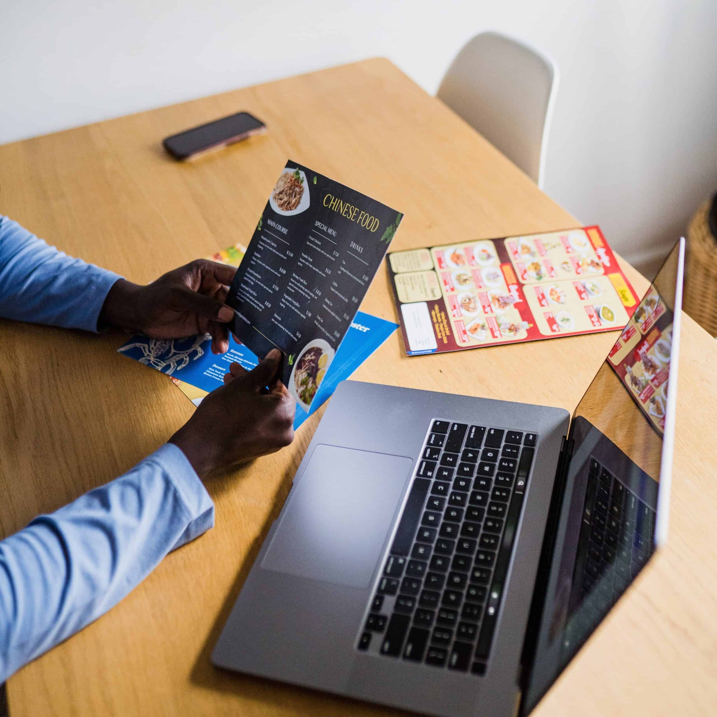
For a two-finger grasp, how wide is the glossy menu paper seen at (308,272), in mm?

119 mm

For a two-finger grasp, how wide is the menu brochure seen at (212,366), in mm?

202 mm

Which is larger in absolute terms, the menu brochure seen at (212,366) or the glossy menu paper seen at (308,272)?

the menu brochure

How long is the smartphone seen at (213,135) from one end to the other, in mm?

143 mm

Check the length of the laminated menu card seen at (508,291). Give it in mm.

258 mm

What's the camera depth reading for the shirt cuff seen at (186,491), in mm?

903 mm

